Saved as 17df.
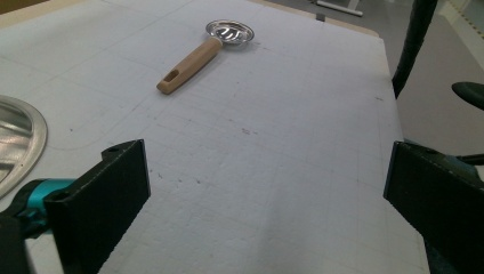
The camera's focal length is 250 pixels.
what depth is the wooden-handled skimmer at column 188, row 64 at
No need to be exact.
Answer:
approx. 289 mm
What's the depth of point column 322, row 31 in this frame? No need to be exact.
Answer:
approx. 467 mm
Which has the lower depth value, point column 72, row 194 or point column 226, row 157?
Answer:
point column 72, row 194
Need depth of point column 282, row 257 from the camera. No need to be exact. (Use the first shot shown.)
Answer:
approx. 166 mm
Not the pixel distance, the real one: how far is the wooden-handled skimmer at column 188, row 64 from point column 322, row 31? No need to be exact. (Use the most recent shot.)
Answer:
approx. 303 mm
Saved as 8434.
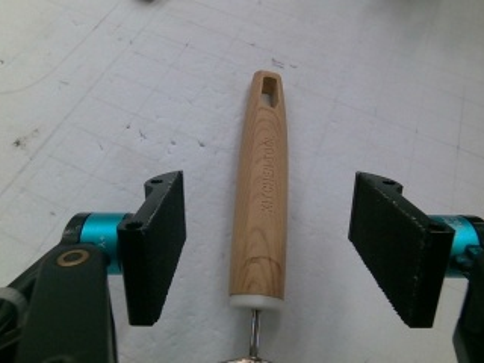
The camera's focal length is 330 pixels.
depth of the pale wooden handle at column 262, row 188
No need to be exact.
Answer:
approx. 143 mm
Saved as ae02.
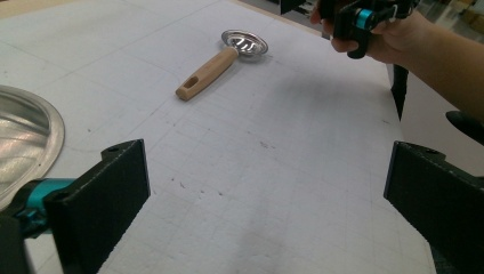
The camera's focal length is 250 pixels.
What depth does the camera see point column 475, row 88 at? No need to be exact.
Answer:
approx. 321 mm
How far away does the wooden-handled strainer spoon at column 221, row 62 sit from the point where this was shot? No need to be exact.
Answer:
approx. 309 mm
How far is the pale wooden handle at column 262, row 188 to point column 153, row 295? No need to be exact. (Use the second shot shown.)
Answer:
approx. 78 mm
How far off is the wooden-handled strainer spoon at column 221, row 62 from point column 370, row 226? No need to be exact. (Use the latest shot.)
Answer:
approx. 239 mm
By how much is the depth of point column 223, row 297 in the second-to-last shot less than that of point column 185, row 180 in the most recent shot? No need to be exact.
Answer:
66 mm
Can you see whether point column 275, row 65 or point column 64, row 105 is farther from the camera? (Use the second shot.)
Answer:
point column 275, row 65
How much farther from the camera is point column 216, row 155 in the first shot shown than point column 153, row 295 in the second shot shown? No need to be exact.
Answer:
147 mm
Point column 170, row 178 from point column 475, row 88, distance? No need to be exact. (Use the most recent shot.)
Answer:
approx. 395 mm
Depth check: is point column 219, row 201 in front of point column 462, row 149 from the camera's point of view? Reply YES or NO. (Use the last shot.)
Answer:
YES
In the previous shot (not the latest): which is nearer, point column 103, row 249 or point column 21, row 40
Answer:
point column 103, row 249
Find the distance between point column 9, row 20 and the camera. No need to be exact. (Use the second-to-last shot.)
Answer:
approx. 195 mm
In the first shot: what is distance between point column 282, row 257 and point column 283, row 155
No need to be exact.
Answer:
approx. 92 mm
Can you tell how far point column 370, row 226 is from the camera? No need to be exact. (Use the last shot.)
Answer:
approx. 209 mm
